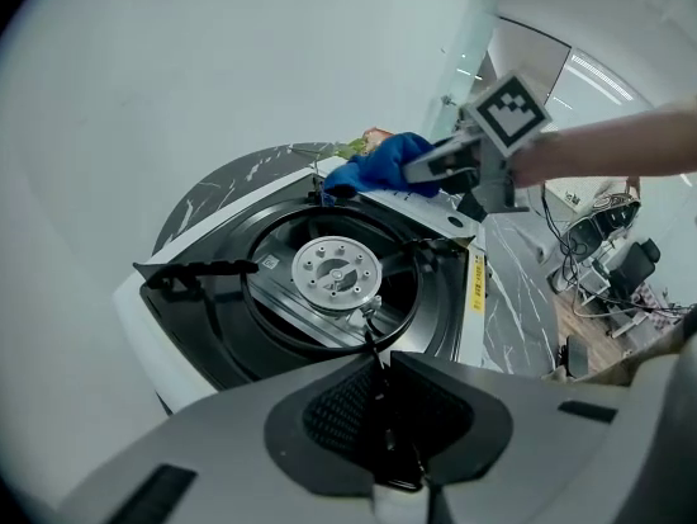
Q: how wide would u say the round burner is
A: 67 mm wide.
